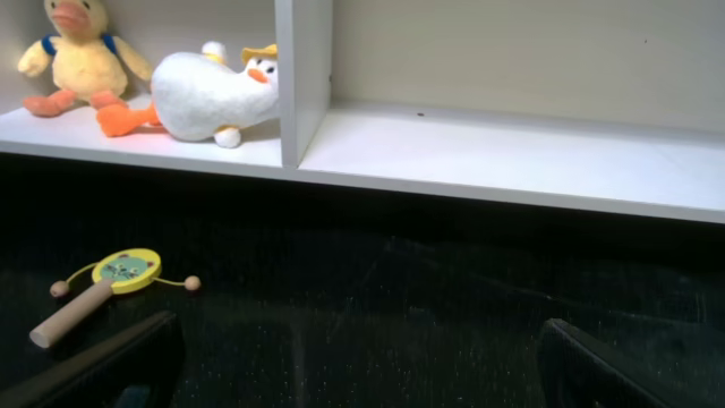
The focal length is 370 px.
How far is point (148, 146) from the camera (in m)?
0.331
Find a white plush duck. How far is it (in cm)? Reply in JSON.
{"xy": [215, 95], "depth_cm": 32.0}
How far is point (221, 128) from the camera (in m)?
0.338
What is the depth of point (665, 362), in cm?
27.7
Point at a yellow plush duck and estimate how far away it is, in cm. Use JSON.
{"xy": [75, 60], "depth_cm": 37.6}
